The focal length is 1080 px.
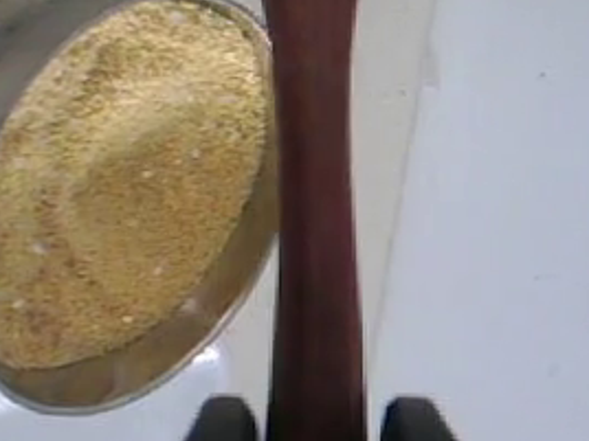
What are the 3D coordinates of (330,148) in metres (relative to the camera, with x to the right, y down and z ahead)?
(0.004, -0.007, 0.107)

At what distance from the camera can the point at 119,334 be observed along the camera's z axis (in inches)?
14.76

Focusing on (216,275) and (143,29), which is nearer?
(143,29)

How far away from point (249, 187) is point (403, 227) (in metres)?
0.209

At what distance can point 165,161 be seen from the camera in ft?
1.230

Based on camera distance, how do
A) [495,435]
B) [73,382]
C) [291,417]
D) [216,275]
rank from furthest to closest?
[495,435] → [216,275] → [73,382] → [291,417]

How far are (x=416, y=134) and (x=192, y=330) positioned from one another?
0.731 ft

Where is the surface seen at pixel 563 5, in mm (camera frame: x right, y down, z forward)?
(124, -99, 495)

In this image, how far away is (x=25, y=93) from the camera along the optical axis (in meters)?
0.286

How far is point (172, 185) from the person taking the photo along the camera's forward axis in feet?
1.244

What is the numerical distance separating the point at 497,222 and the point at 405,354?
0.103 m

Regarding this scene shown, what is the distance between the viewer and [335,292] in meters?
0.105

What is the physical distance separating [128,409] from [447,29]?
24.2cm

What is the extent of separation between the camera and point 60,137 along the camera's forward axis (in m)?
0.332

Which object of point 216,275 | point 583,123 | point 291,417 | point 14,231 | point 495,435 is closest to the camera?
point 291,417

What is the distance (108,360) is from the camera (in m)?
0.370

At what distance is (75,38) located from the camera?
0.954 ft

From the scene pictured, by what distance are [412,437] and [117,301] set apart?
0.910ft

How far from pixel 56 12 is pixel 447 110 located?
0.288m

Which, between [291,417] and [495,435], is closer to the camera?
[291,417]

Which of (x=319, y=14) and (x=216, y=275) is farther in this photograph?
(x=216, y=275)

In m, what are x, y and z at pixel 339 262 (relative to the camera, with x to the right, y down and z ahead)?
(0.004, 0.004, 0.105)

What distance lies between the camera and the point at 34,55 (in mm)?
290
